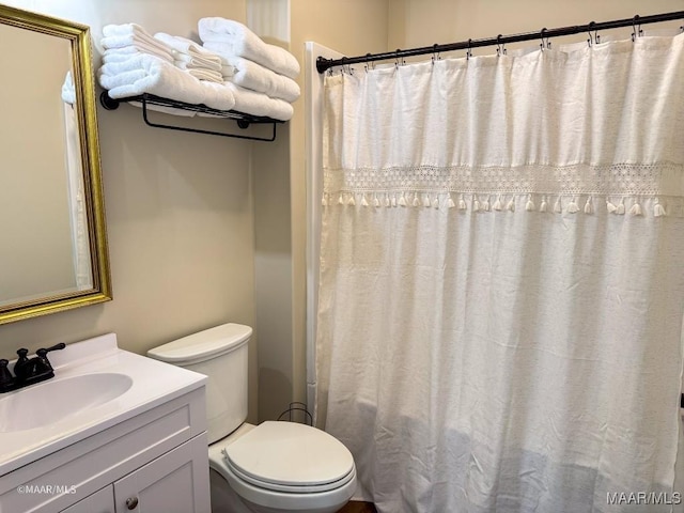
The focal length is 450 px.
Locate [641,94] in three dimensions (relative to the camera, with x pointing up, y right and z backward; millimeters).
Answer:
(507, 939, -1410)

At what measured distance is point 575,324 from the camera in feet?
5.19

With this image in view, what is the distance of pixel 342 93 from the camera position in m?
1.95

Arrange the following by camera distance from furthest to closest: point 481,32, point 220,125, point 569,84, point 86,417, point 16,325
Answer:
1. point 481,32
2. point 220,125
3. point 569,84
4. point 16,325
5. point 86,417

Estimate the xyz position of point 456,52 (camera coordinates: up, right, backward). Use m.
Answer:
(1.02, 0.58, -2.26)

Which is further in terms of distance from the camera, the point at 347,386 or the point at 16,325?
the point at 347,386

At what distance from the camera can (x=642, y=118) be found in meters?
1.41

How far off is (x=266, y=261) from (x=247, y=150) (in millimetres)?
505

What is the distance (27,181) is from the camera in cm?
131

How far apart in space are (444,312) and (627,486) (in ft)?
2.76

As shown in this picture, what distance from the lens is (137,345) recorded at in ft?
5.33

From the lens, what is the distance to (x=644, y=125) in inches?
55.7

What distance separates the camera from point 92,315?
1478 mm

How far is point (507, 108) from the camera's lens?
161 centimetres

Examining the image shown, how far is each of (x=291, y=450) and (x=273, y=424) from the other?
0.66 ft

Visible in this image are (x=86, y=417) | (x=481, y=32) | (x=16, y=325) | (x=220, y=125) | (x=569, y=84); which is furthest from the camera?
(x=481, y=32)

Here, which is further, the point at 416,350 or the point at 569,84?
the point at 416,350

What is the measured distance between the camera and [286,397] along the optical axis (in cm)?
211

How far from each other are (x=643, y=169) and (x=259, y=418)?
1.90 m

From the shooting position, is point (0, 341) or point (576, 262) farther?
point (576, 262)

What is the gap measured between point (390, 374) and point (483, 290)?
21.9 inches

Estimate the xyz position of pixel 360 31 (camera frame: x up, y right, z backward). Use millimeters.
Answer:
(1129, 94, -2260)

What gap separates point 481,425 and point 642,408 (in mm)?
551
